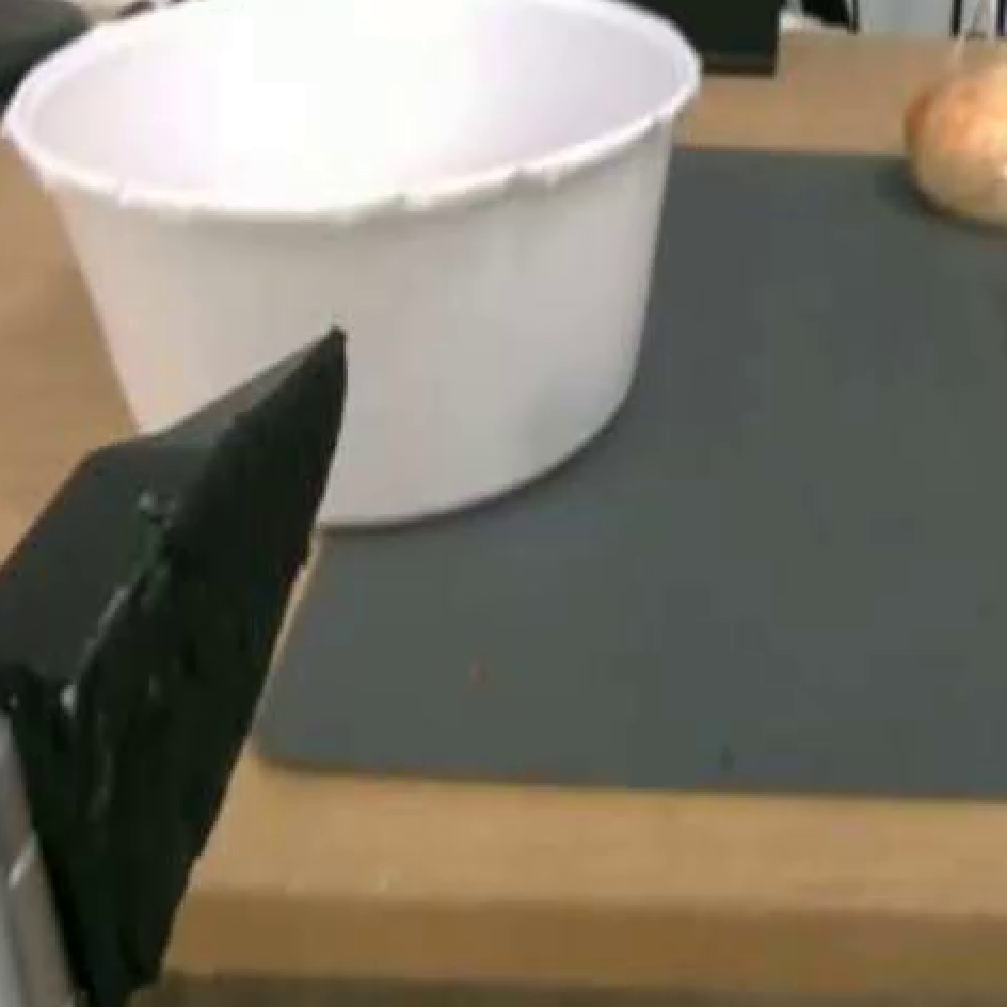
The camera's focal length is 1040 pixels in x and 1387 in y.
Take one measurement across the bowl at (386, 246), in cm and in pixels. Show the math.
Real size: about 18.0 cm
Edge pixels: (79, 270), (660, 226)
Size in the image = sqrt((660 - 79)^2 + (270 - 226)^2) = 583 px
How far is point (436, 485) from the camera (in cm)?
32.8
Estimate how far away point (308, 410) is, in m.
0.119
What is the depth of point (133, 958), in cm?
8.6
